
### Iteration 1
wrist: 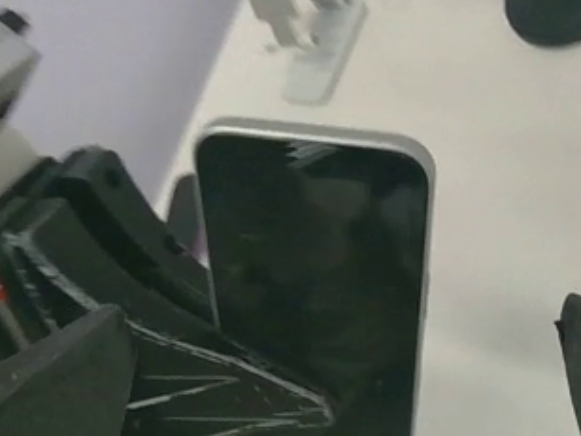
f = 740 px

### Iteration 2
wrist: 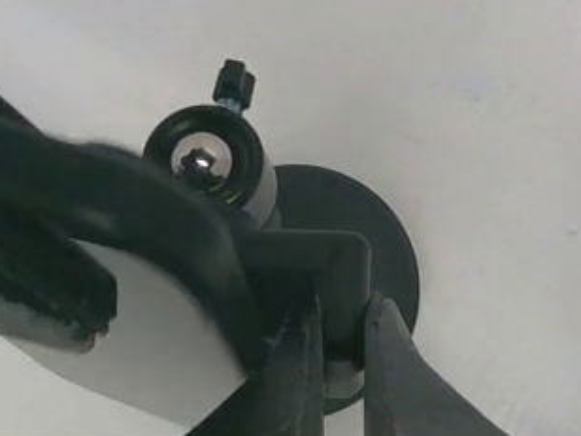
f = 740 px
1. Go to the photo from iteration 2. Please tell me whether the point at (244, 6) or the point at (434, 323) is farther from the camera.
the point at (244, 6)
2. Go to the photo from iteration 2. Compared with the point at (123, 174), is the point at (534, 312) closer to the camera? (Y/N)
N
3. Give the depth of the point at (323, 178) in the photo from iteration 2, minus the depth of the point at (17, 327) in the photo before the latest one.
93 millimeters
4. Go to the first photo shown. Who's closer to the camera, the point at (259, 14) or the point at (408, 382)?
the point at (408, 382)
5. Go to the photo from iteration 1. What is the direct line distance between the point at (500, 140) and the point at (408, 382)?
326 millimeters
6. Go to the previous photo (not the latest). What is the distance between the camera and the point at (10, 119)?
811 millimeters
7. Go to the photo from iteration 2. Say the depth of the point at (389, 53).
361 millimeters
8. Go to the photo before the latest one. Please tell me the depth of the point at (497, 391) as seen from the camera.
452 millimeters
